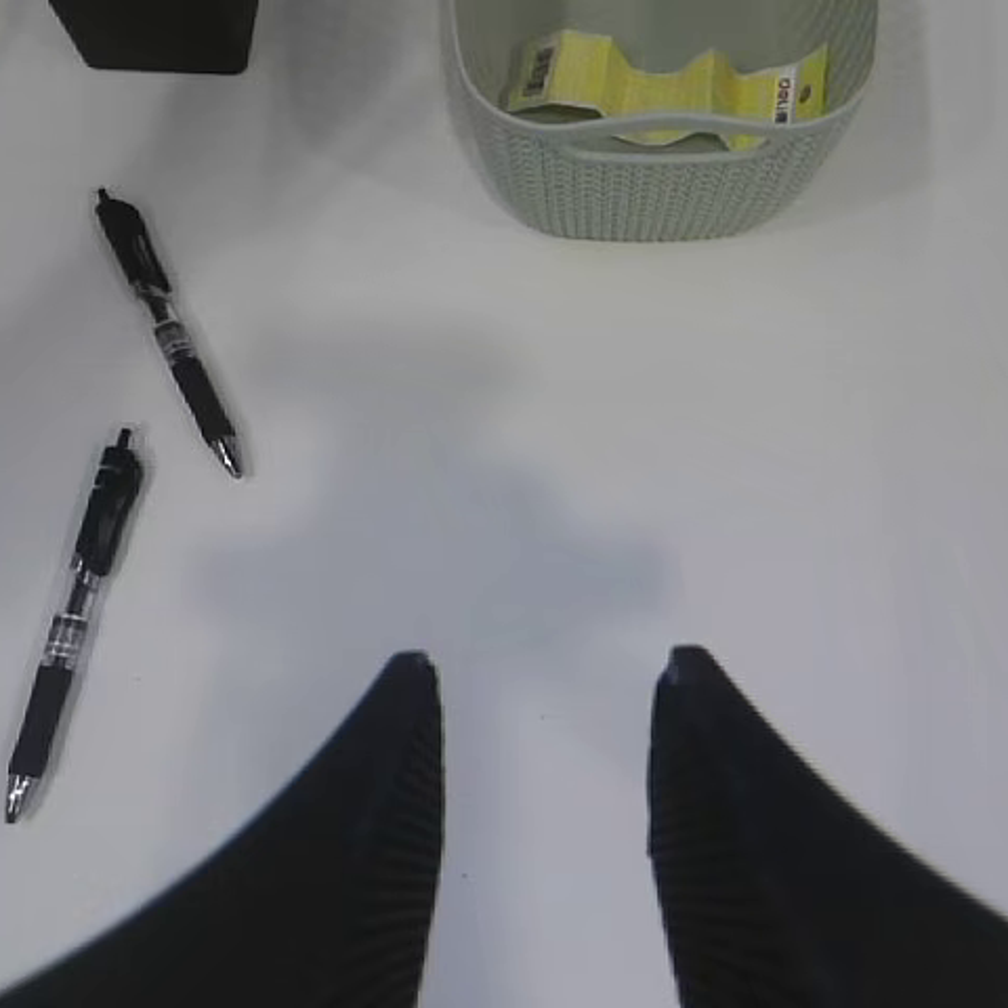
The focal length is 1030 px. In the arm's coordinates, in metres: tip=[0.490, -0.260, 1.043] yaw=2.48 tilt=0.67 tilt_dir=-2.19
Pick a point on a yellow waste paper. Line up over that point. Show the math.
Yellow waste paper: pixel (570, 68)
Where the gripper would land: (551, 706)
Gap right in the image ≈ 0.010 m
Gap up in the image ≈ 0.267 m
Image right, in the arm's axes = (cos(yaw), sin(yaw)) = (cos(2.48), sin(2.48)) = (-0.789, 0.614)
Image up, in the arm's axes = (-sin(yaw), cos(yaw)) = (-0.614, -0.789)
Move = gap right · image right + gap up · image up = 0.010 · (-0.789, 0.614) + 0.267 · (-0.614, -0.789) = (-0.172, -0.205) m
New position = tip + move = (0.490, -0.260) + (-0.172, -0.205) = (0.318, -0.465) m
Length of the move = √((-0.172)² + (-0.205)²) = 0.268 m
Lined up to begin with (within 0.02 m)? 0.268 ≥ 0.02, so no
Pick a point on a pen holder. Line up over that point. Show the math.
Pen holder: pixel (169, 36)
Where the gripper would land: (551, 706)
Gap right in the image ≈ -0.163 m
Gap up in the image ≈ 0.286 m
Image right, in the arm's axes = (cos(yaw), sin(yaw)) = (cos(2.48), sin(2.48)) = (-0.789, 0.614)
Image up, in the arm's axes = (-sin(yaw), cos(yaw)) = (-0.614, -0.789)
Move = gap right · image right + gap up · image up = -0.163 · (-0.789, 0.614) + 0.286 · (-0.614, -0.789) = (-0.047, -0.326) m
New position = tip + move = (0.490, -0.260) + (-0.047, -0.326) = (0.443, -0.586) m
Length of the move = √((-0.047)² + (-0.326)²) = 0.329 m
Lined up to begin with (within 0.02 m)? 0.329 ≥ 0.02, so no
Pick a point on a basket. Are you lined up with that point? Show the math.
Basket: pixel (578, 183)
Where the gripper would land: (551, 706)
Gap right in the image ≈ 0.012 m
Gap up in the image ≈ 0.188 m
Image right, in the arm's axes = (cos(yaw), sin(yaw)) = (cos(2.48), sin(2.48)) = (-0.789, 0.614)
Image up, in the arm's axes = (-sin(yaw), cos(yaw)) = (-0.614, -0.789)
Move = gap right · image right + gap up · image up = 0.012 · (-0.789, 0.614) + 0.188 · (-0.614, -0.789) = (-0.125, -0.141) m
New position = tip + move = (0.490, -0.260) + (-0.125, -0.141) = (0.365, -0.401) m
Length of the move = √((-0.125)² + (-0.141)²) = 0.188 m
Lined up (within 0.02 m)? 0.188 ≥ 0.02, so no
